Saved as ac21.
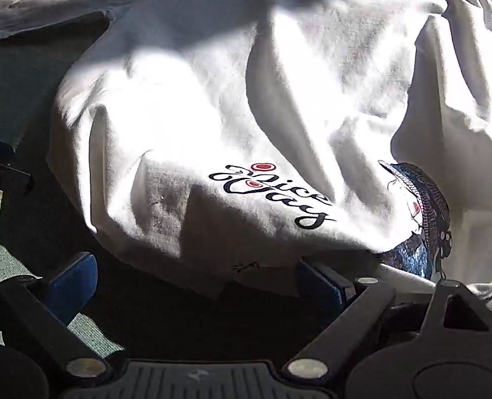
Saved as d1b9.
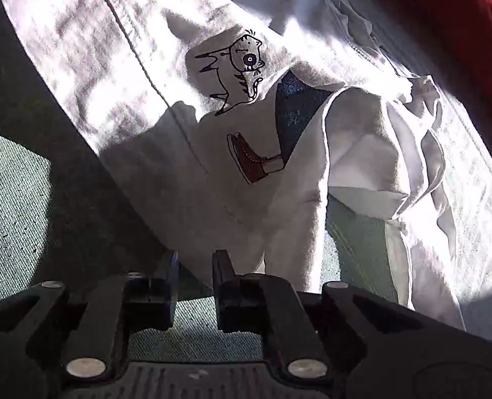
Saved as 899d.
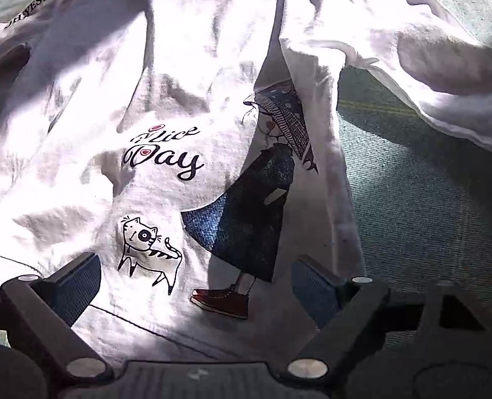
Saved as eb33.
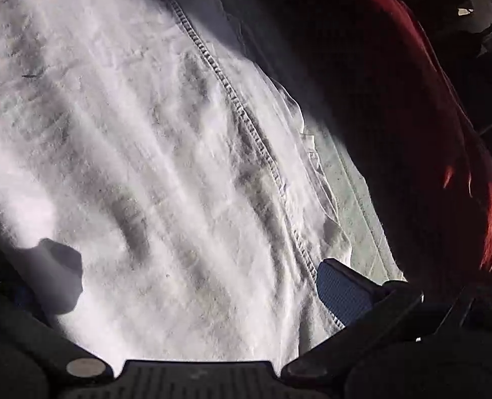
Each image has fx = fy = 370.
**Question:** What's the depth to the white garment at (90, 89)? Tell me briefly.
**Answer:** Close to 162 mm.

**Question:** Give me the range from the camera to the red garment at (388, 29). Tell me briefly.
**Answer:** Maybe 437 mm.

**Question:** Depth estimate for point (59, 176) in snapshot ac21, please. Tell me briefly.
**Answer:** Close to 234 mm.

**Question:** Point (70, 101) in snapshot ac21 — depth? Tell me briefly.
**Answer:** Roughly 238 mm.

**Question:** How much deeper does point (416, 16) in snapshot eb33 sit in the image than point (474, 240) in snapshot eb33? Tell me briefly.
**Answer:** 859 mm behind.

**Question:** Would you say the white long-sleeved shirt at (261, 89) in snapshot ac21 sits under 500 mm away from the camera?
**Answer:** yes

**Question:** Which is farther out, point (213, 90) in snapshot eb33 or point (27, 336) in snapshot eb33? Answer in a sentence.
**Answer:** Point (213, 90) in snapshot eb33 sits farther back.

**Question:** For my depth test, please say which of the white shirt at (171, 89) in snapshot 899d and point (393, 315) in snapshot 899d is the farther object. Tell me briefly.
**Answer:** Farther: the white shirt at (171, 89) in snapshot 899d

